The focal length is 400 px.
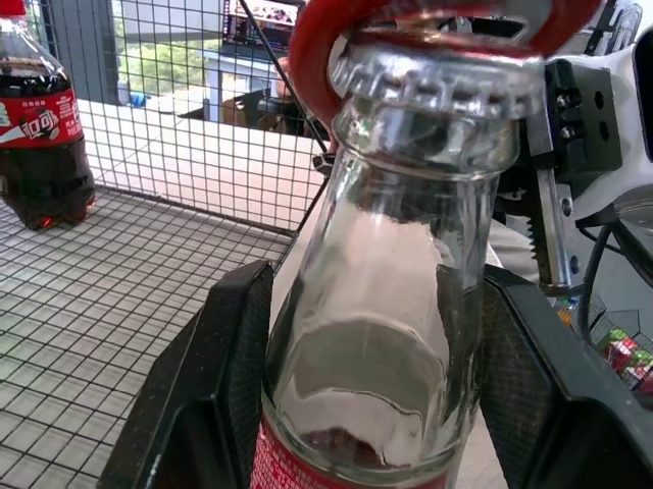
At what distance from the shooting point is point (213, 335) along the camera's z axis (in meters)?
0.068

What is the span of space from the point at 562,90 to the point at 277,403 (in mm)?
127

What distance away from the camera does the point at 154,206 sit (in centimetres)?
36.9

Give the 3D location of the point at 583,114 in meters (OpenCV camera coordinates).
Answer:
(0.083, -0.041, 0.132)

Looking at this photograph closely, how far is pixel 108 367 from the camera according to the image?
21.6 centimetres

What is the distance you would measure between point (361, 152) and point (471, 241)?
2.5 cm

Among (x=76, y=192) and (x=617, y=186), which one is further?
(x=76, y=192)

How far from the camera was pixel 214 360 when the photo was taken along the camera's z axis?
0.063 metres

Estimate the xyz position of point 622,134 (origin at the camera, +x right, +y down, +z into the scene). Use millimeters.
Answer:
(104, -38, 142)

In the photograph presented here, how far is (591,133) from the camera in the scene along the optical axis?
0.136 meters

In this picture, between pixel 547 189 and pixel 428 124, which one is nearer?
pixel 428 124

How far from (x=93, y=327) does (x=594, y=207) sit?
0.864 feet

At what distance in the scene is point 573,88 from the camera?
0.130 metres

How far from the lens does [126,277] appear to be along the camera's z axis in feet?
0.922

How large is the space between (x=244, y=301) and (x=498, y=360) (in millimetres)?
49

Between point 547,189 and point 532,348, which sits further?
point 547,189

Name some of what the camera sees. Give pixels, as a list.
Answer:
- metal cap [440,87]

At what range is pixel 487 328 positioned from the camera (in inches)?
3.12
